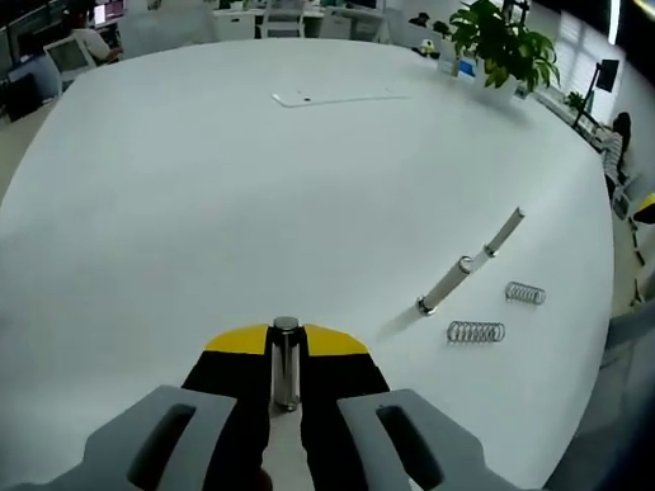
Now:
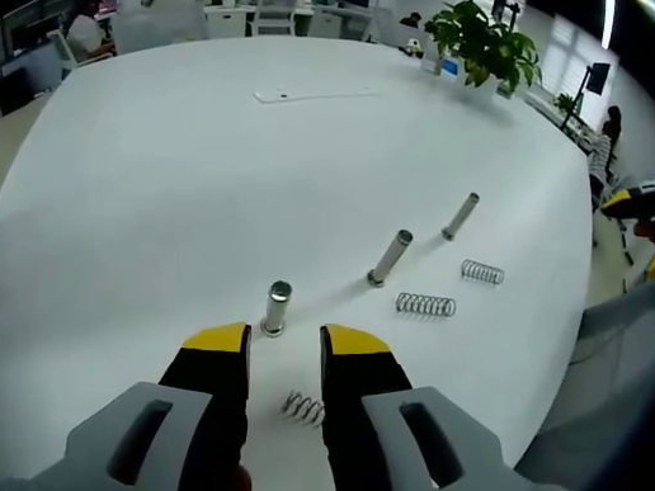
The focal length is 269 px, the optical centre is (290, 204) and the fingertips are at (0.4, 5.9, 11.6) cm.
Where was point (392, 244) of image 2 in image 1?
[450, 272]
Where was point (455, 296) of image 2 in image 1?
[502, 320]
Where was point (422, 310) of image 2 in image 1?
[472, 337]
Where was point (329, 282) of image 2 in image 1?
[372, 309]
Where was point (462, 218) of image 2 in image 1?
[506, 235]
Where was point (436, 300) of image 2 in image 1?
[485, 326]
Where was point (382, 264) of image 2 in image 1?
[435, 292]
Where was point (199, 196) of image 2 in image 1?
[219, 213]
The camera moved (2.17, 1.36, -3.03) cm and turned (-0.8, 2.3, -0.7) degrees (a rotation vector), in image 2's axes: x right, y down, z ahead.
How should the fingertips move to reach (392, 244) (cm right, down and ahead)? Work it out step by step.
In image 1: (450, 272)
Lens distortion: too large to triangulate
Estimated depth ≈ 17.4 cm
Right of the camera ≈ 7.0 cm
Down from the camera ≈ 2.7 cm
Offset = (right, down, depth) − fingertips = (7.0, 2.7, 17.4) − (0.4, 5.9, 11.6) = (6.6, -3.2, 5.8) cm
Would the fingertips close on that exact spot? no
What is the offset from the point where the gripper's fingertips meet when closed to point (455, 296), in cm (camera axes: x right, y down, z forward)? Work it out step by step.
In image 1: (502, 320)
Lens distortion: too large to triangulate
Estimated depth ≈ 20.1 cm
Right of the camera ≈ 14.9 cm
Down from the camera ≈ 8.4 cm
Offset = (right, down, depth) − fingertips = (14.9, 8.4, 20.1) − (0.4, 5.9, 11.6) = (14.5, 2.5, 8.5) cm
Would the fingertips close on that exact spot? no
